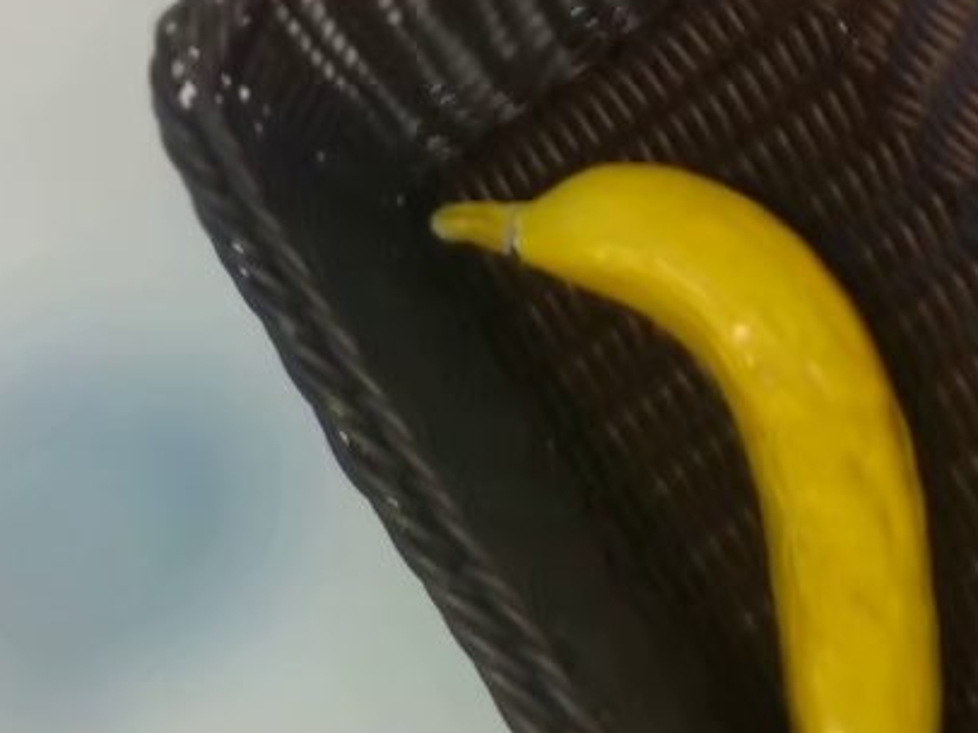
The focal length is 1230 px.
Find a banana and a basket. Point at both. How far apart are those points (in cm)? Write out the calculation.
Banana: at (649, 237), depth ~ 30.5 cm
Basket: at (955, 104), depth ~ 31.8 cm
Gap across the image ~ 8.7 cm
Depth gap = 31.8 - 30.5 = 1.3 cm
Distance = sqrt(gap across the image**2 + depth gap**2) = sqrt(8.7**2 + 1.3**2) = 8.8 cm
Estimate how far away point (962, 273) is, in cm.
33.0
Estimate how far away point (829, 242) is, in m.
0.337
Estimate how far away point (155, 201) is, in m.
0.380
